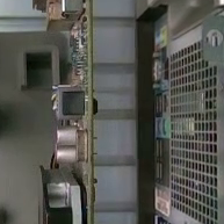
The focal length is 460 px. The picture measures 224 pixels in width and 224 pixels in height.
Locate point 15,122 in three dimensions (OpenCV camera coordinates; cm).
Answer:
(-8.2, 0.9, 38.0)

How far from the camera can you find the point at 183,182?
0.321 meters

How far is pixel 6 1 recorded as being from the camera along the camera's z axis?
0.388 meters

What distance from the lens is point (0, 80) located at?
1.244 feet

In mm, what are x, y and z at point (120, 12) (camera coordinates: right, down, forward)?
(6, -86, 403)

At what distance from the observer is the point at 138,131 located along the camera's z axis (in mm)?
387

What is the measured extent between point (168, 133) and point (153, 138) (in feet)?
0.112

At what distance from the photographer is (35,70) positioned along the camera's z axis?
373 mm

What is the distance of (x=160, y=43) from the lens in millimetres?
372

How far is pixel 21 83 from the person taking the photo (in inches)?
13.56

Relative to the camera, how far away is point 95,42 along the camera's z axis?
1.309 ft

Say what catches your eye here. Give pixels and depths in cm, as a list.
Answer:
- computer case (194, 110): 30.1 cm
